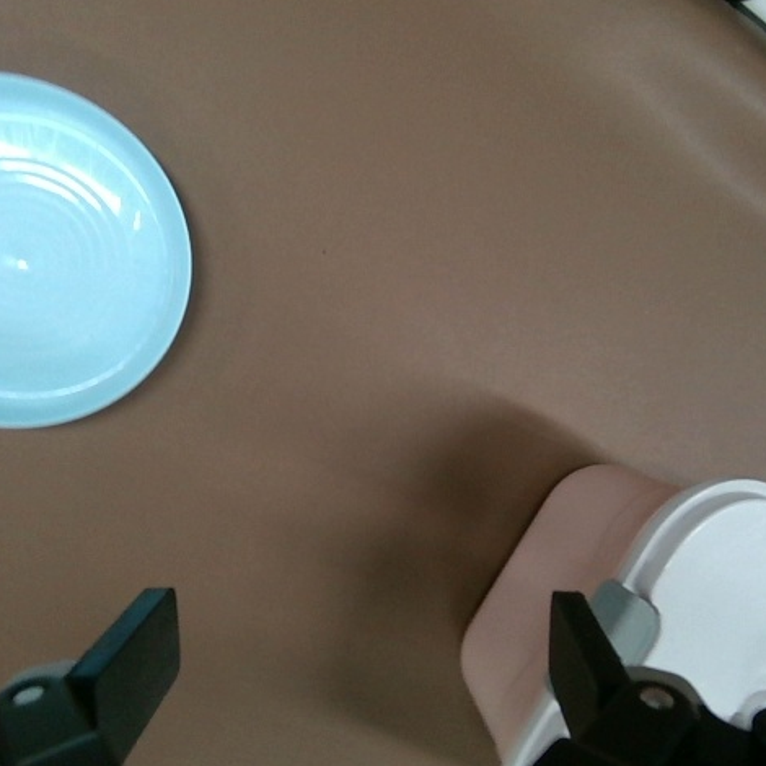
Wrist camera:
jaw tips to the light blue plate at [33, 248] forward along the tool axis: 20 centimeters
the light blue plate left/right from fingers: left by 20 centimeters
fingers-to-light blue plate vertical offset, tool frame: up by 12 centimeters
